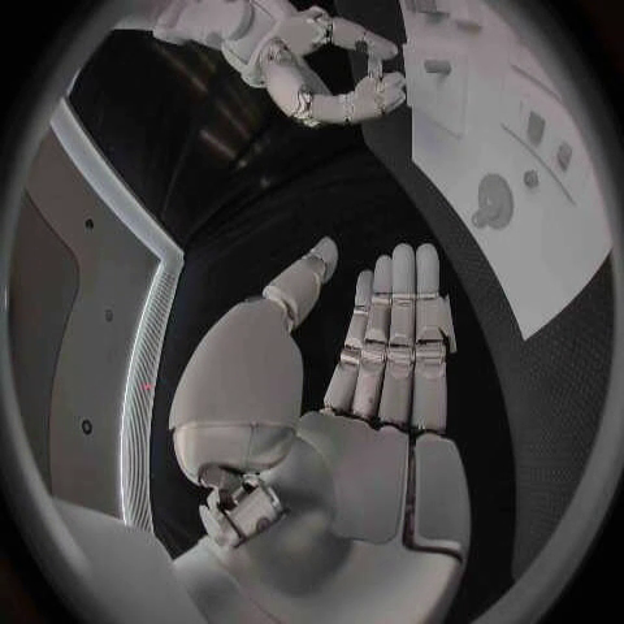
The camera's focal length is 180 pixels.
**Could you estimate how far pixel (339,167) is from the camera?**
Approximately 118.0cm.

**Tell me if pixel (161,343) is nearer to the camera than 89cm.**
No

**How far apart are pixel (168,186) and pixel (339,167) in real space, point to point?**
approx 154.6cm

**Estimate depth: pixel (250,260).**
Roughly 119.1cm from the viewpoint.

